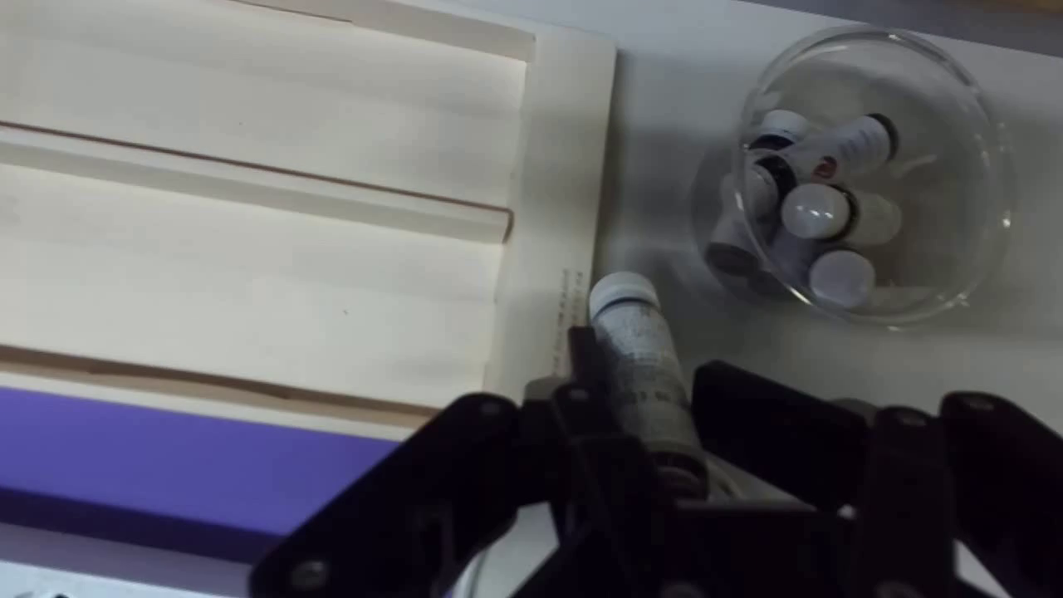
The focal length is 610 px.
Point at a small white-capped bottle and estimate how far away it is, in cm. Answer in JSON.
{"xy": [843, 271], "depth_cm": 25.1}
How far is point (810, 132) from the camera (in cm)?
30.1
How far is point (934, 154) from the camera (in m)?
0.32
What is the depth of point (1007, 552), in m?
0.10
